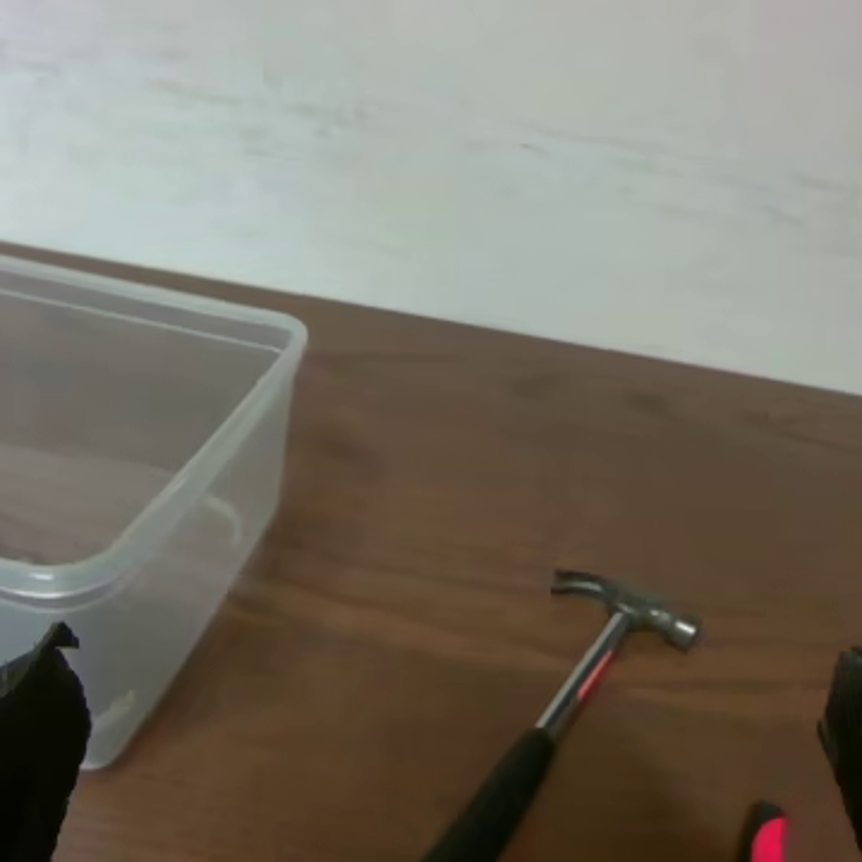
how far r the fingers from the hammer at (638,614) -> The fingertips are 10.9 inches from the hammer at (638,614).
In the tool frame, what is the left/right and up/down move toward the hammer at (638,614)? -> The alignment correction needed for the hammer at (638,614) in the tool frame is 3.3 inches right and 6.0 inches down.
